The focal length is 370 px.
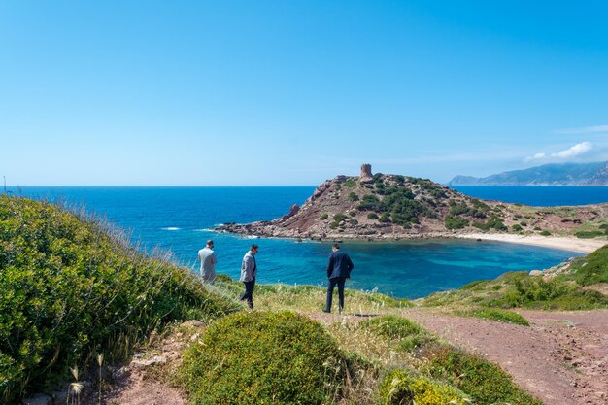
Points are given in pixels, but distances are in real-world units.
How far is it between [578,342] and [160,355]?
12.0 meters

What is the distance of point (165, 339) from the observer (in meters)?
6.54

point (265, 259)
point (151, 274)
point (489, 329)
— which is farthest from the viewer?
point (265, 259)

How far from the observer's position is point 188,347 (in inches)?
245

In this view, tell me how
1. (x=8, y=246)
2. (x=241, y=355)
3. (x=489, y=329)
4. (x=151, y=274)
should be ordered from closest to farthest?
1. (x=241, y=355)
2. (x=8, y=246)
3. (x=151, y=274)
4. (x=489, y=329)

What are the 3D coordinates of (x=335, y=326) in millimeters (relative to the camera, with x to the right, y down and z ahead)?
(646, 2546, 7566)

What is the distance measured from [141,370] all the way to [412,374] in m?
4.18

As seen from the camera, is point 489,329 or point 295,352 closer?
point 295,352

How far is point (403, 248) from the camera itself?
6612 centimetres

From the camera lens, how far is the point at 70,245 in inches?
301

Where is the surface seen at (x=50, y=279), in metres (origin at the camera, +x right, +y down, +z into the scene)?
(-3.97, 1.20, 5.78)

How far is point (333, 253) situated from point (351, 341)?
16.6 feet

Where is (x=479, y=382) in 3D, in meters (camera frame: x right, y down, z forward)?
(3.06, 3.13, 6.45)

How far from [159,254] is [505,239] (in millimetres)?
77125

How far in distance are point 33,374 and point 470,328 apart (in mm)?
10819

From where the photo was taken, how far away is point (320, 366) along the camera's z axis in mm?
5379

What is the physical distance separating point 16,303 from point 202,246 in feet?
198

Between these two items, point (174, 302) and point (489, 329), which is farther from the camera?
point (489, 329)

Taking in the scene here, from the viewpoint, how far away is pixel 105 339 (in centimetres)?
604

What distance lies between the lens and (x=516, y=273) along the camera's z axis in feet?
105

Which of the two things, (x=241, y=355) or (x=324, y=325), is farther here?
(x=324, y=325)

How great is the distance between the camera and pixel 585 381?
845cm

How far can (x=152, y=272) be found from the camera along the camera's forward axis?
769 centimetres
